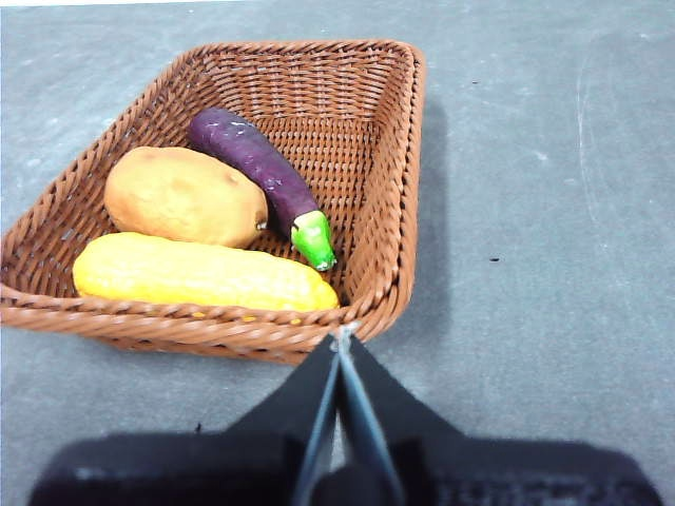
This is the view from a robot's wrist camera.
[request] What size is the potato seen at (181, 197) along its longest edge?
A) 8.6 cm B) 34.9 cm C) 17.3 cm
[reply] A
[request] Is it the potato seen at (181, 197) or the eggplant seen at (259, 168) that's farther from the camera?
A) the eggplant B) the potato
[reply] A
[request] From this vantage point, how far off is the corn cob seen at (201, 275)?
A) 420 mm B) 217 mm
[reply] B
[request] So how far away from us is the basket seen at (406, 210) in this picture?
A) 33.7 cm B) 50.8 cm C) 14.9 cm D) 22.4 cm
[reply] D
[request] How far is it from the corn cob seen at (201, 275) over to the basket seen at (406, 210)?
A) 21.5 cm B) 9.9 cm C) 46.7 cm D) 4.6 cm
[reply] B
